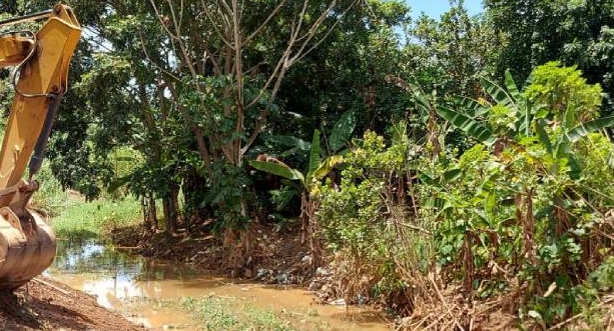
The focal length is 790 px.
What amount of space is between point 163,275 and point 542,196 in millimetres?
8146

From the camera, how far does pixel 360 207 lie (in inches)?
445

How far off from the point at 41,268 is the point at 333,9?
958cm

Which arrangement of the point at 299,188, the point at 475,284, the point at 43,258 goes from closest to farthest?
the point at 43,258, the point at 475,284, the point at 299,188

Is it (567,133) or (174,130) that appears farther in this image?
(174,130)

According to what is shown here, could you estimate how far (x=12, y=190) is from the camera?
24.6ft

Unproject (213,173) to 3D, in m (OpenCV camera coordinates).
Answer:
(-1.74, 0.15, 14.67)

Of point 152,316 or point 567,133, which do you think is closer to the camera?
point 567,133

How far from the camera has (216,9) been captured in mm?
15319

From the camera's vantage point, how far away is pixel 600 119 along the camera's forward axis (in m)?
9.51

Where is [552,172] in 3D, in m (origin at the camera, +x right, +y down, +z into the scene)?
(2.64, 0.08, 8.67)

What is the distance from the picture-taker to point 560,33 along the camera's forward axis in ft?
54.1

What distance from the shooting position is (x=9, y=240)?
7.25 metres

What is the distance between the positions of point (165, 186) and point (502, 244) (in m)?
9.20

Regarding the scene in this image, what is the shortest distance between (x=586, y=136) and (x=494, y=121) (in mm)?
1079

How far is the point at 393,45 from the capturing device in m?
17.9

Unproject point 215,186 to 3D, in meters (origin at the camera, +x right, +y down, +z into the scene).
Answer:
(-1.69, 0.39, 14.57)

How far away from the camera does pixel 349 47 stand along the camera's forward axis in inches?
645

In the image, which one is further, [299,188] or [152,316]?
[299,188]

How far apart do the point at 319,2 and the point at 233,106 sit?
116 inches

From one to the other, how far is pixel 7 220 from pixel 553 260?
563 cm

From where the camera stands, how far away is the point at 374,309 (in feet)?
36.1

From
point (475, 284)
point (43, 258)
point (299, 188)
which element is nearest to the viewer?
point (43, 258)
